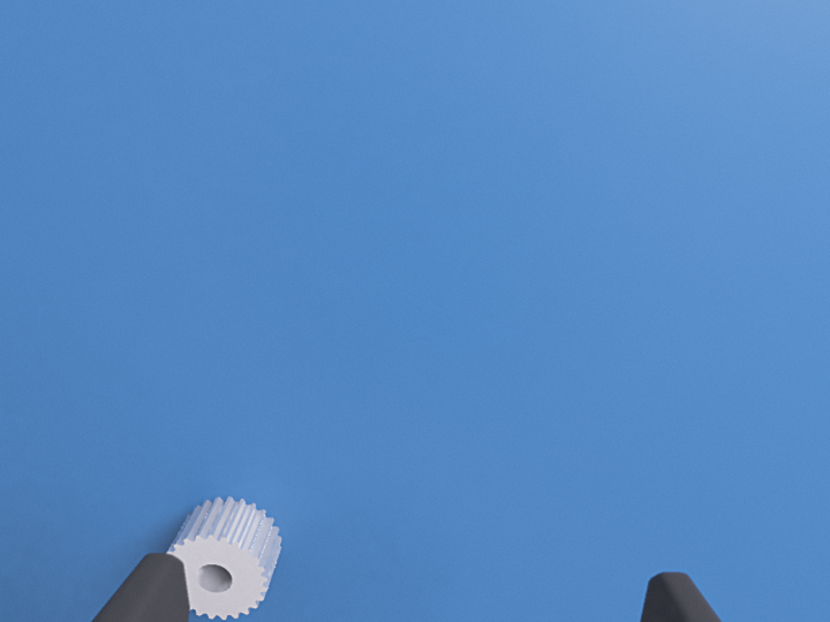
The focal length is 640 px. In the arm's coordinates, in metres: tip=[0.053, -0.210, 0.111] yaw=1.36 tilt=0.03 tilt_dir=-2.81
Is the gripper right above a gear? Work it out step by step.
Gear: pixel (231, 547)
Spot straight below the gripper: (424, 402)
Offset right in the image ≈ -0.041 m
Offset up in the image ≈ -0.030 m
Image right, in the arm's axes = (cos(yaw), sin(yaw)) = (cos(1.36), sin(1.36)) = (0.209, 0.978)
Image up, in the arm's axes = (-sin(yaw), cos(yaw)) = (-0.978, 0.209)
Move = offset right · image right + offset up · image up = -0.041 · (0.209, 0.978) + (-0.030) · (-0.978, 0.209) = (0.021, -0.046) m
New position = tip + move = (0.053, -0.210) + (0.021, -0.046) = (0.074, -0.256) m
Length of the move = √(0.021² + (-0.046)²) = 0.051 m
Lined up (within 0.02 m)? 0.051 ≥ 0.02, so no
